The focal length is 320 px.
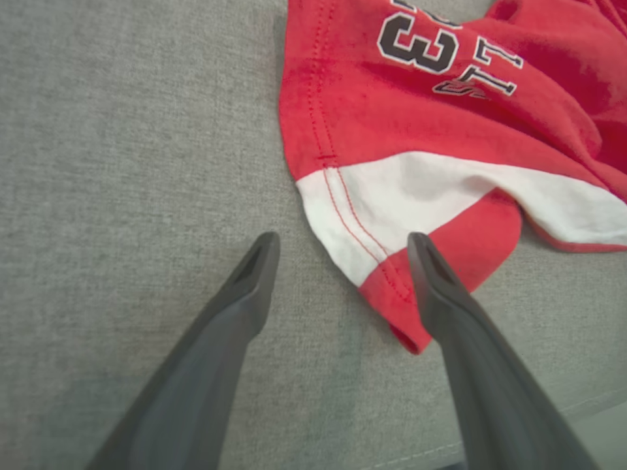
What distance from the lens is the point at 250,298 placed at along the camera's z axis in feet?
0.27

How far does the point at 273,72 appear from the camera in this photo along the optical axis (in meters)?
0.13

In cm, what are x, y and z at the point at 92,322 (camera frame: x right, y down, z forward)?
(-6.3, 2.5, 9.3)

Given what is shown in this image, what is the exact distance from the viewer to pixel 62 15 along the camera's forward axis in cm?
10.2

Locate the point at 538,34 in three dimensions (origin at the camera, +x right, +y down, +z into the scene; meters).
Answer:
(0.100, -0.089, 0.128)

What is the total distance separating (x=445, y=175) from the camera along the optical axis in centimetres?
12.8

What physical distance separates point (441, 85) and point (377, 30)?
0.117 ft

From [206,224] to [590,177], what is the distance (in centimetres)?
19.0

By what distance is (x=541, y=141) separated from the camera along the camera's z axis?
0.14 m

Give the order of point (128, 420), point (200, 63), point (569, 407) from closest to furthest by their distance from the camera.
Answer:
point (128, 420)
point (200, 63)
point (569, 407)

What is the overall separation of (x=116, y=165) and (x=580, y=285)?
244 millimetres

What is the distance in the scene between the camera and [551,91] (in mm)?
135

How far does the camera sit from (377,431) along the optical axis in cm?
12.4

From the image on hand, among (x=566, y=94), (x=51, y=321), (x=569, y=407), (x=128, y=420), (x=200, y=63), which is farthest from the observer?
(x=569, y=407)

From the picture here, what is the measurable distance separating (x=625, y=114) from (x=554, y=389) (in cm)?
16.1

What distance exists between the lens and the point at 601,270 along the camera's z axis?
19.1cm

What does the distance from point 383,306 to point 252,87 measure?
0.320 ft

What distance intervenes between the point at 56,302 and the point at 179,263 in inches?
1.30

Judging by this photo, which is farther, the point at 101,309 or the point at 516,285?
the point at 516,285

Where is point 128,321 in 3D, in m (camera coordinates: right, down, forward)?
(-0.054, 0.025, 0.097)

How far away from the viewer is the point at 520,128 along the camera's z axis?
0.463 ft

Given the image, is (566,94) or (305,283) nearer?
(305,283)

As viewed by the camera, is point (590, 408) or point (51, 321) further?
point (590, 408)
